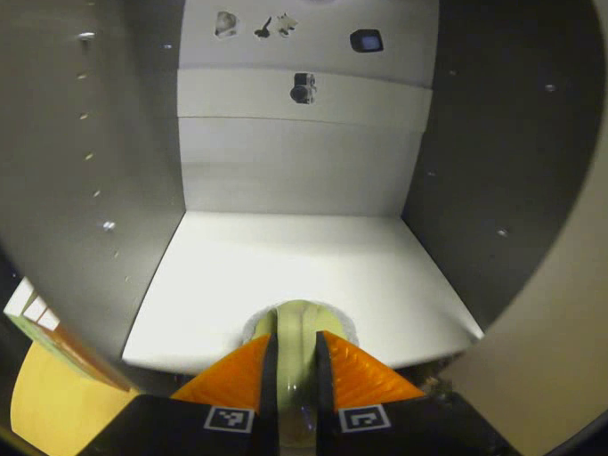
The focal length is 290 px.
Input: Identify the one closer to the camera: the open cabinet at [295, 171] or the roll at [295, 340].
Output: the roll
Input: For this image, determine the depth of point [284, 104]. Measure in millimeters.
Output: 352 mm
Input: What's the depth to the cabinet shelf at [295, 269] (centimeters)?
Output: 33.4 cm
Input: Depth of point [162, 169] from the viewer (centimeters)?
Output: 30.9 cm
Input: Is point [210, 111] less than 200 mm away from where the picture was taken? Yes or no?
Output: no
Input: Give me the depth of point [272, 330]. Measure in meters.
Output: 0.156 m
